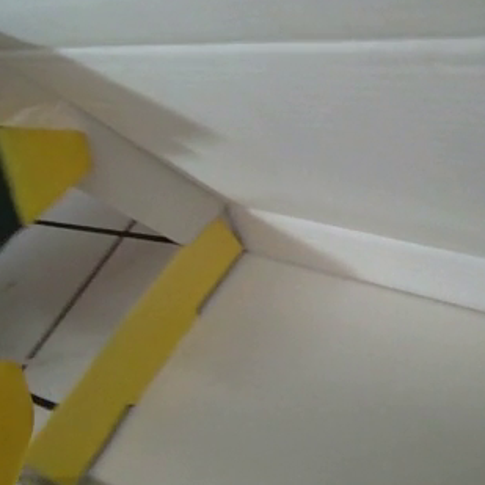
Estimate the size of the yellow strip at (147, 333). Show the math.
Physical size ≈ 12.5 cm
Endpoints: (44, 476), (226, 226)
Size in the image = sqrt((226 - 44)^2 + (476 - 226)^2) = 309 px
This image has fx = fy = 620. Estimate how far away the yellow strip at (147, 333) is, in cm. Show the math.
Distance = focal length * physical size / size in the image = 620 * 12.5 / 309 = 25.1 cm
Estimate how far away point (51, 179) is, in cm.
21.6
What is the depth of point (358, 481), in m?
0.209
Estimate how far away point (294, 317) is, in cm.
27.2
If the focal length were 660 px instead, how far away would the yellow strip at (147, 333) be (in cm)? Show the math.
Distance = focal length * physical size / size in the image = 660 * 12.5 / 309 = 26.7 cm
